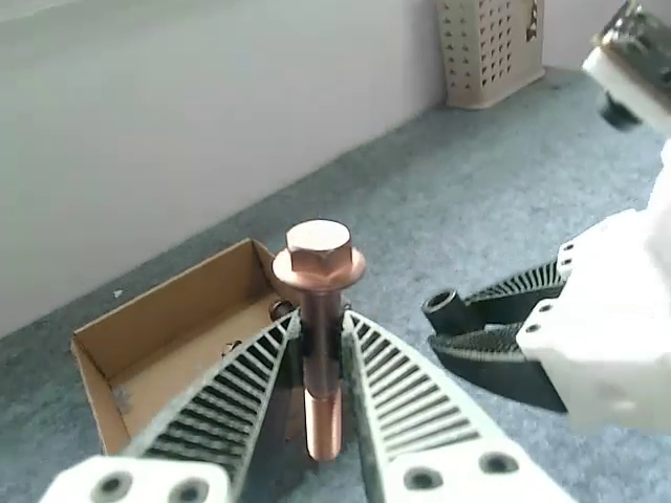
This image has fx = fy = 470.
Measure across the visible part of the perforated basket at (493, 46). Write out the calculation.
Real size ≈ 14.2 cm
Edge pixels: (441, 54), (542, 54)
Size in pixels = 542 − 441 = 101 px
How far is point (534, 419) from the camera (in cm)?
27.2
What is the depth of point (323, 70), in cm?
53.8
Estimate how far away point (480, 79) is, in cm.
59.7
